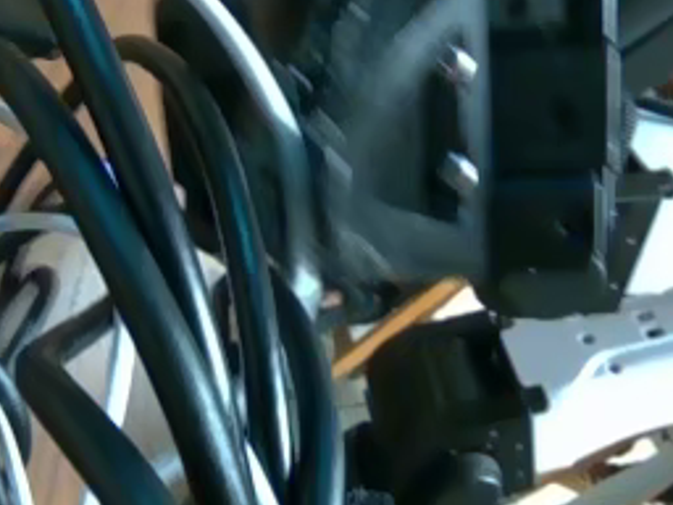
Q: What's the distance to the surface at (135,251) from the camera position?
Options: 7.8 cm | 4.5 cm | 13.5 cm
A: 7.8 cm
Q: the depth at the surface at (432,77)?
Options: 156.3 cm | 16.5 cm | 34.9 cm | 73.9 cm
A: 16.5 cm
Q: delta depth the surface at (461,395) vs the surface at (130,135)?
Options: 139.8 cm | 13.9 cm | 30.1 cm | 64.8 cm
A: 30.1 cm
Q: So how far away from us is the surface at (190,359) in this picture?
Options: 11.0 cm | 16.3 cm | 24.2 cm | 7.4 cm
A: 7.4 cm
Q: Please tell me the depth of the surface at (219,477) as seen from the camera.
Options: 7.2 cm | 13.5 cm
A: 7.2 cm
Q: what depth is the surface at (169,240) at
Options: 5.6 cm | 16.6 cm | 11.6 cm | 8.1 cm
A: 8.1 cm
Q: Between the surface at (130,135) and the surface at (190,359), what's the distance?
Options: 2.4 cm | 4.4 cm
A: 2.4 cm
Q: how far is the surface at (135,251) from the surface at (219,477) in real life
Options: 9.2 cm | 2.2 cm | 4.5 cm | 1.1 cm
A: 2.2 cm
